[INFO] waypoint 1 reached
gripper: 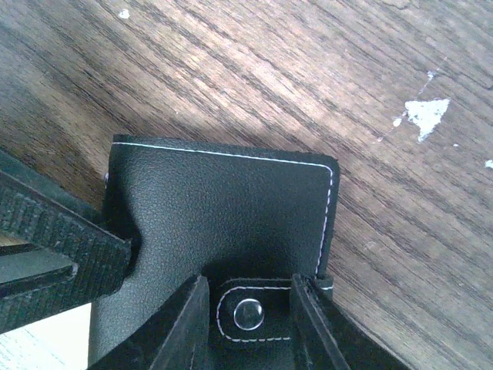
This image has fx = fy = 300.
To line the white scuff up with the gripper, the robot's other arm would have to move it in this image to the left.
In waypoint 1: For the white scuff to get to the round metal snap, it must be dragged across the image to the left.
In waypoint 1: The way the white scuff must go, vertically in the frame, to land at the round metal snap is down.
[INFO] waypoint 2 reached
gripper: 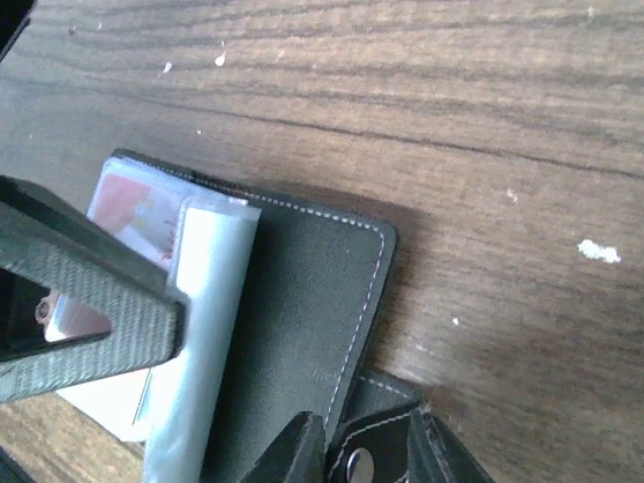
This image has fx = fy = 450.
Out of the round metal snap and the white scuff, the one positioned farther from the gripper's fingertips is the white scuff.
